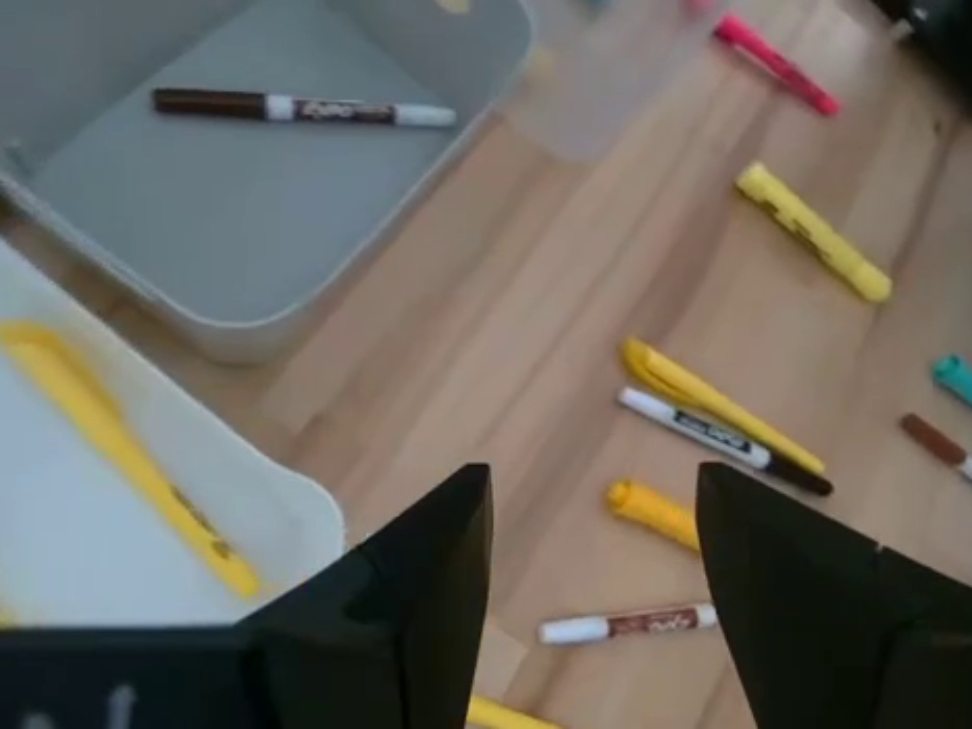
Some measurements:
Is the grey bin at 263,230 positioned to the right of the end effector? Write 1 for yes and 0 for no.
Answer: 0
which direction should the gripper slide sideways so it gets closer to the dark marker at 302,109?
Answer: left
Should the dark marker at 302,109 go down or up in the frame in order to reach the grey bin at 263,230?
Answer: down
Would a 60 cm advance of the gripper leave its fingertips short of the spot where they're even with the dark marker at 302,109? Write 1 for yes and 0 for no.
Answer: 0
